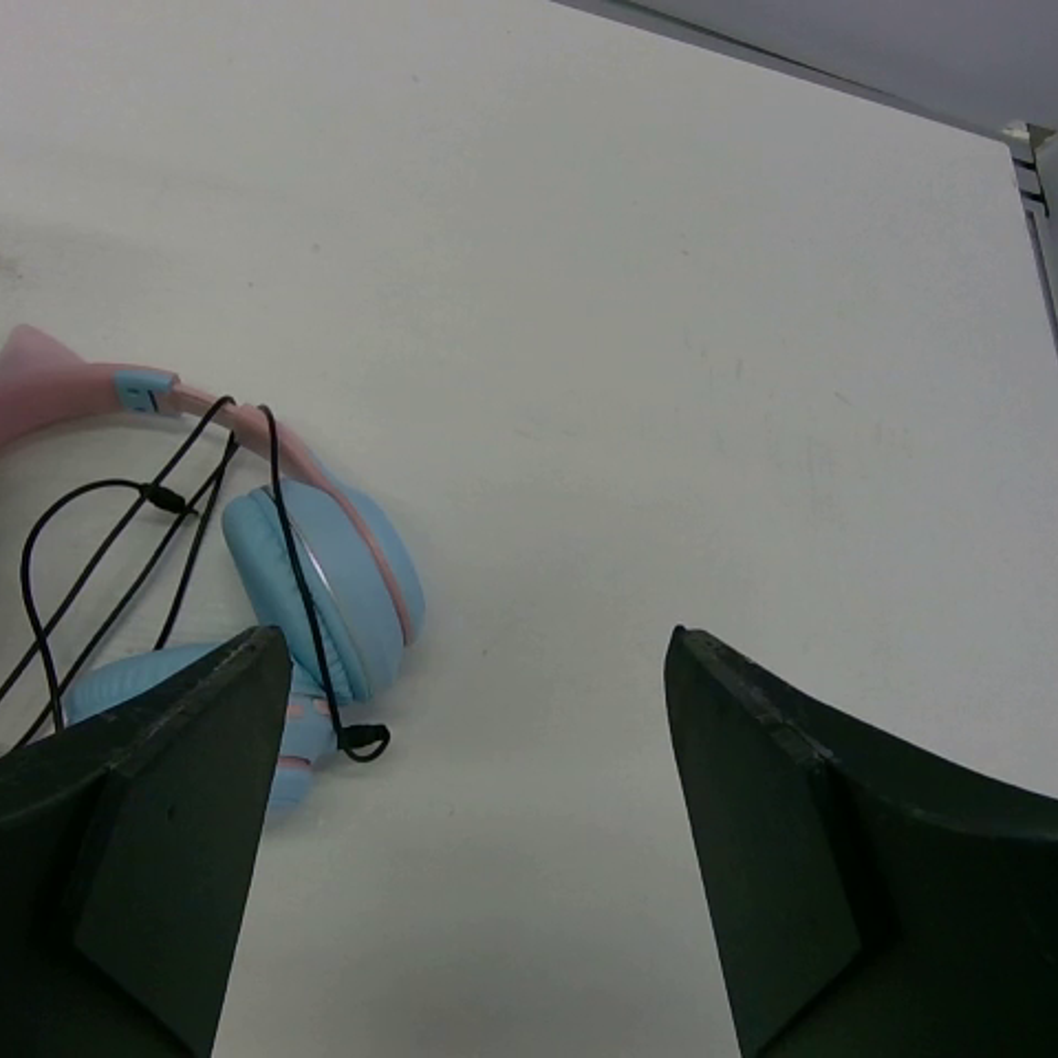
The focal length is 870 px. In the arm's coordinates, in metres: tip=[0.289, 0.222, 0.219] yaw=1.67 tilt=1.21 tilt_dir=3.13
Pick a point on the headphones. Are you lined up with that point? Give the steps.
Headphones: at (327, 585)
Where the gripper would land if lowered straight down: (337, 743)
Gap right in the image ≈ -0.010 m
Gap up in the image ≈ 0.049 m
Image right, in the arm's axes = (cos(yaw), sin(yaw)) = (cos(1.67), sin(1.67)) = (-0.099, 0.995)
Image up, in the arm's axes = (-sin(yaw), cos(yaw)) = (-0.995, -0.099)
Move = gap right × image right + gap up × image up = -0.010 × (-0.099, 0.995) + 0.049 × (-0.995, -0.099) = (-0.048, -0.015) m
Target = tip + move = (0.289, 0.222) + (-0.048, -0.015) = (0.241, 0.207) m
Length of the move = √((-0.048)² + (-0.015)²) = 0.050 m
Lined up (within 0.02 m)? 0.050 ≥ 0.02, so no
